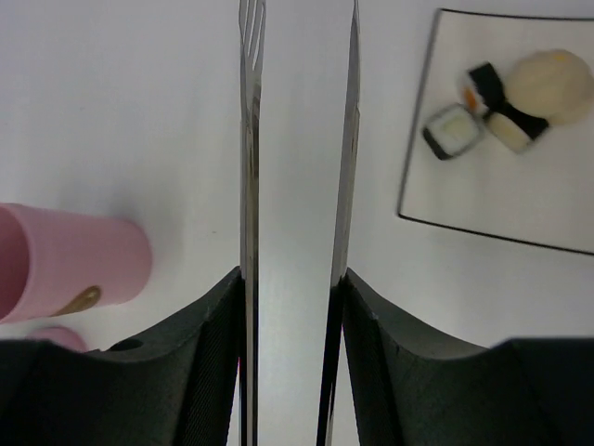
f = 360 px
Operator: Is it more than 81 centimetres from the camera to the point at <544, 42>? Reply YES or NO.
Robot: NO
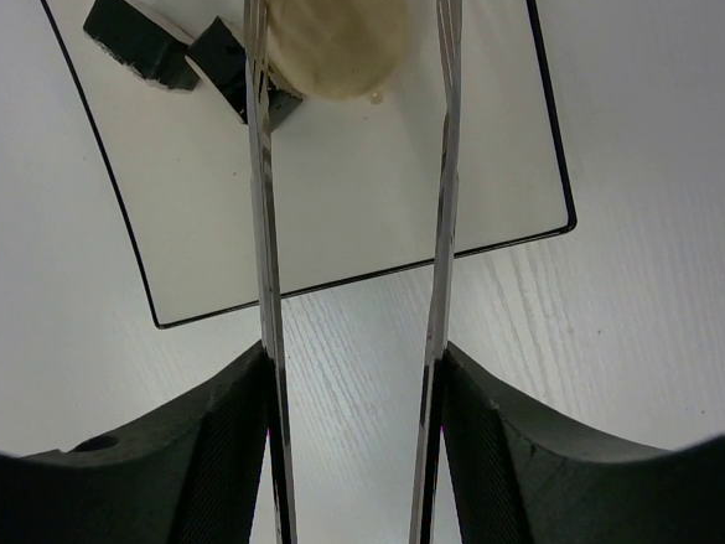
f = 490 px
Operator: Is it more than 50 centimetres from the camera to the point at <584, 191>? Reply YES or NO.
Robot: NO
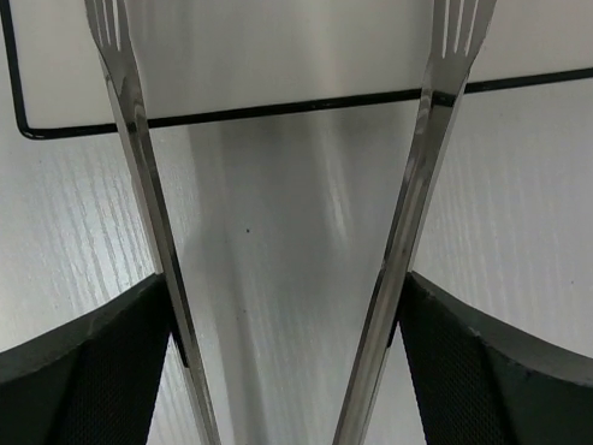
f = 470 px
Operator: Is it more than 9 centimetres from the camera to the point at <187, 108>? Reply YES or NO.
Robot: YES
